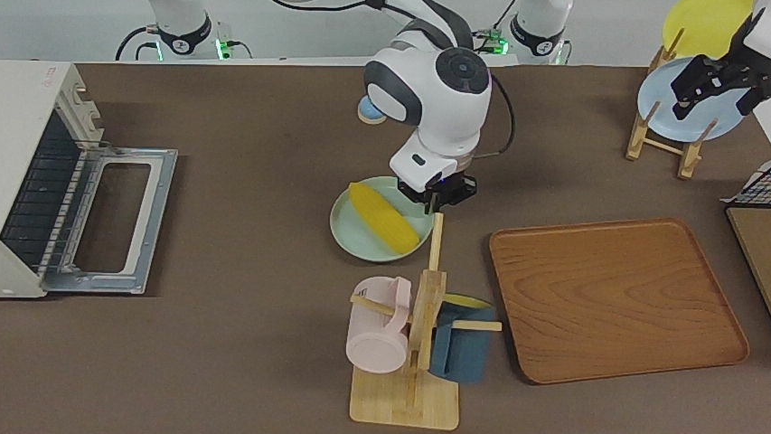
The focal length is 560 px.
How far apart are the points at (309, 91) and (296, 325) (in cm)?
52.2
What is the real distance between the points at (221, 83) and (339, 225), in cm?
44.4
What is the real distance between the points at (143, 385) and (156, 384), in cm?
2.0
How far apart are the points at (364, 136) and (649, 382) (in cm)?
65.1
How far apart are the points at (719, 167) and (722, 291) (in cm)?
28.4
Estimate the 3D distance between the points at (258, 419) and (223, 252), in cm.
28.6
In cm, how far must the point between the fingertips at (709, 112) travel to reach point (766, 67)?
13.3
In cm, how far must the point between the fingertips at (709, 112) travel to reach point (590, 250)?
31.9
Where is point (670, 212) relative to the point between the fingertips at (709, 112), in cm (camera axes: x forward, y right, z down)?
28.3, 10.5, 15.6
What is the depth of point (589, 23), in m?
1.951
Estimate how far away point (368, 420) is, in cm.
81.1
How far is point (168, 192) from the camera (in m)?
1.007
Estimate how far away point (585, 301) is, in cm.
92.4
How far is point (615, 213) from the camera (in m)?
1.026
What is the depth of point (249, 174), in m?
1.072
